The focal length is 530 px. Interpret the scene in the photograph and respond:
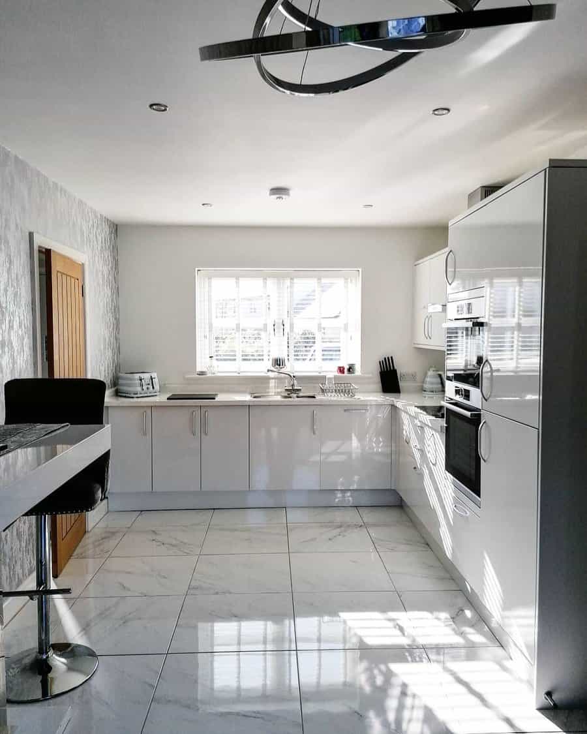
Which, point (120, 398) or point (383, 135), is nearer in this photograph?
point (383, 135)

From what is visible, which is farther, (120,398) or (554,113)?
(120,398)

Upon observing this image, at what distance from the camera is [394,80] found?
2.04 metres

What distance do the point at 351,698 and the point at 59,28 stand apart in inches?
104

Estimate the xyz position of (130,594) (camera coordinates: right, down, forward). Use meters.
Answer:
(-0.91, 1.27, 2.96)

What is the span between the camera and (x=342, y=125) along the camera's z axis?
2490mm

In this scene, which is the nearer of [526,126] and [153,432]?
[526,126]

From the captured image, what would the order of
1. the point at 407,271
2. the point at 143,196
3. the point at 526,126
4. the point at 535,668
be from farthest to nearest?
the point at 407,271 → the point at 143,196 → the point at 526,126 → the point at 535,668

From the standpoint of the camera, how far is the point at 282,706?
2.07 meters

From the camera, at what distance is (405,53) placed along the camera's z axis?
60.5 inches

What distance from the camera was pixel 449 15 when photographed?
1132 mm

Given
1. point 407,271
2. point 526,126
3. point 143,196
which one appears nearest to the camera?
point 526,126

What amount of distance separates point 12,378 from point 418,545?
9.11 feet

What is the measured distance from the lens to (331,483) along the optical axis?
4414 mm

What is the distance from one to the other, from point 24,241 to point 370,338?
121 inches

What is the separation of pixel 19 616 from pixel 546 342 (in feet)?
9.32

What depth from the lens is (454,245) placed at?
2.90 m

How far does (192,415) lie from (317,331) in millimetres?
1502

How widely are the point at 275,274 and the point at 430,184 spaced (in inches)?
74.7

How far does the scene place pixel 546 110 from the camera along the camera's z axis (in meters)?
2.33

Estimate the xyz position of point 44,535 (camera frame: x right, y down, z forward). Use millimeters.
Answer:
(-1044, 705, 2215)

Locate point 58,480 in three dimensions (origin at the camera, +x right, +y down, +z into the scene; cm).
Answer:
(-58, 28, 131)

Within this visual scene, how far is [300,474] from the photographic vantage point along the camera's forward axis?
4387 millimetres
